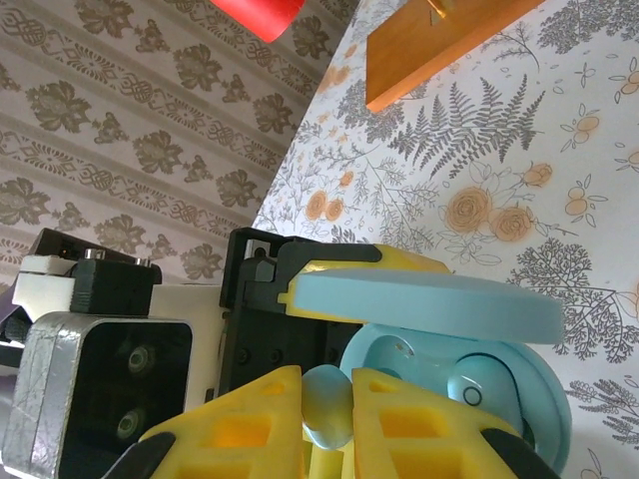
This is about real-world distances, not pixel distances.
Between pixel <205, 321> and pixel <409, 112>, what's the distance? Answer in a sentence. Pixel <409, 112> lies at a distance from pixel <205, 321> of about 0.337 meters.
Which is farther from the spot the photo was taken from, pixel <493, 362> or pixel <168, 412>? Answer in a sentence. Given pixel <493, 362> and pixel <168, 412>, the farther one from the lens is pixel <168, 412>.
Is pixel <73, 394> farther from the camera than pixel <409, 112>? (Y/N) N.
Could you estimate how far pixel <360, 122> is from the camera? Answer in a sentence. The camera sees pixel <360, 122> at a depth of 0.477 meters.
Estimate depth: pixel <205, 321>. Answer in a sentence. The distance between the lens and pixel <205, 321> is 0.156 meters.
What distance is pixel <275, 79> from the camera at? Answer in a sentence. Seen from the camera, pixel <275, 79> lies at a depth of 0.647 meters.
